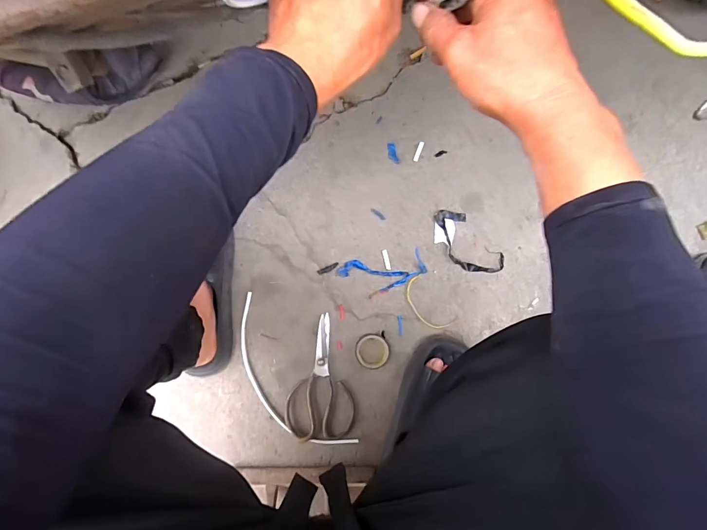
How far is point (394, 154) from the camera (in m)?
0.679
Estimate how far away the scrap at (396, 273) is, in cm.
64.8
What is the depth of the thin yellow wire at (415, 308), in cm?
65.2
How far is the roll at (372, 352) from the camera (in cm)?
63.9
